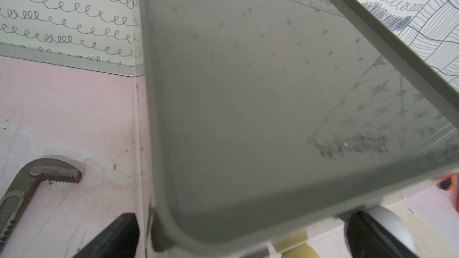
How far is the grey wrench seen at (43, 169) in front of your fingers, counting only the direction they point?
10.3 cm ahead.
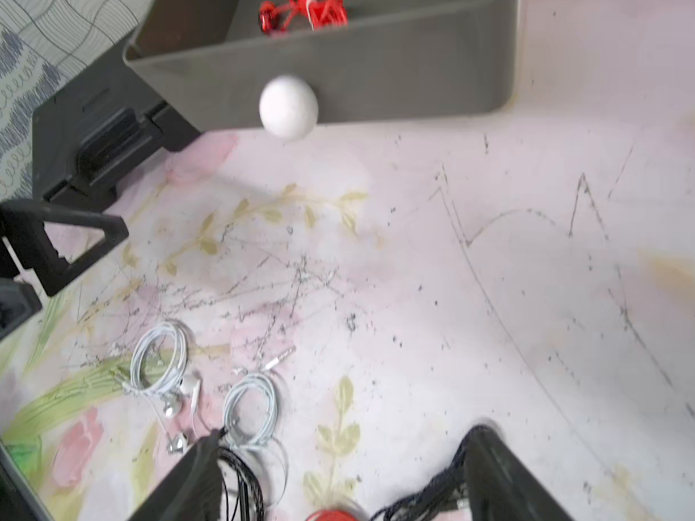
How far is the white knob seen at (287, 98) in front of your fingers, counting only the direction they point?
12.4 cm ahead.
